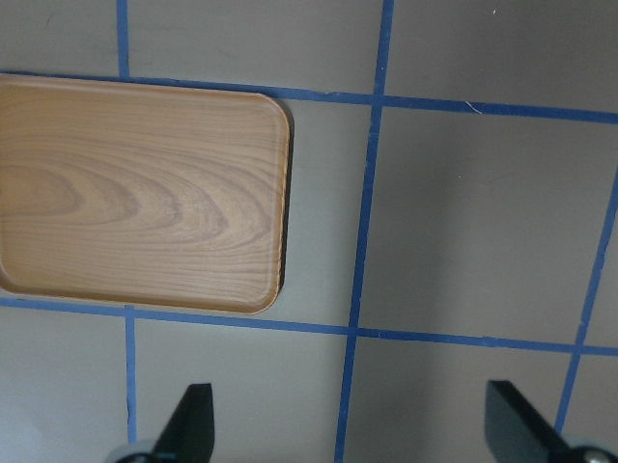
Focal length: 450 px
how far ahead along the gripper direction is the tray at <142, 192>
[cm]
About 30.2 cm.

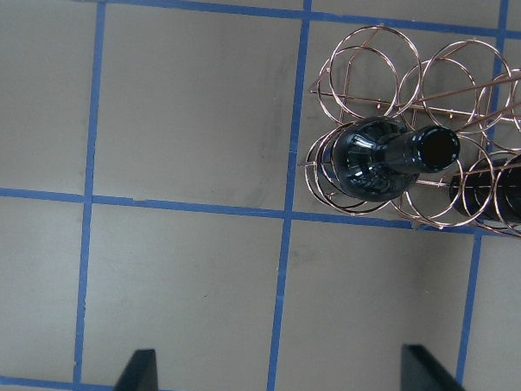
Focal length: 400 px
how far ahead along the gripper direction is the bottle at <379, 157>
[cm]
About 15.1 cm.

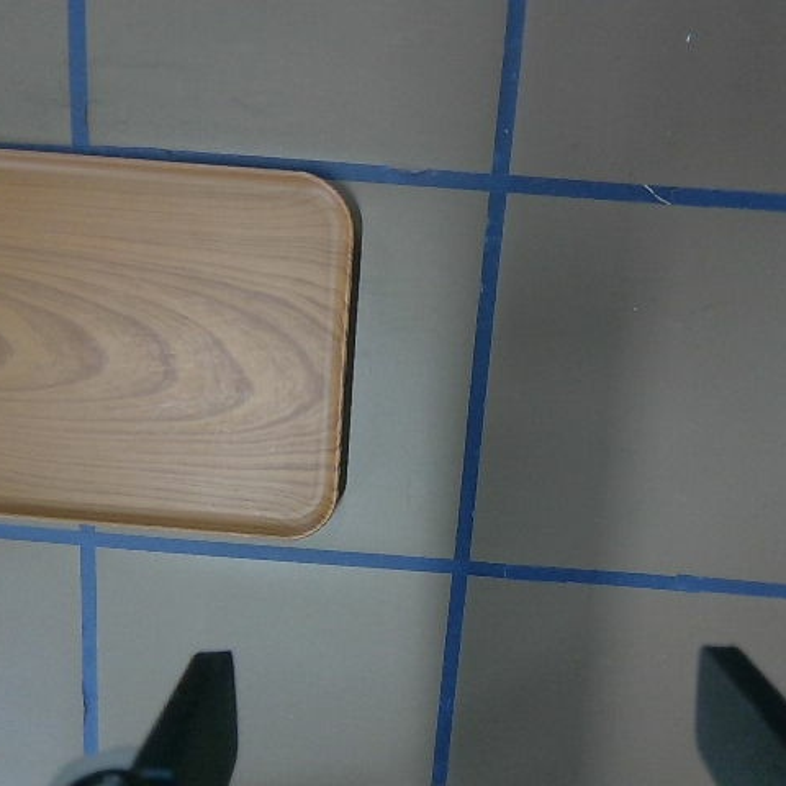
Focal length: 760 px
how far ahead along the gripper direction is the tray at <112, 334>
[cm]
About 31.0 cm.

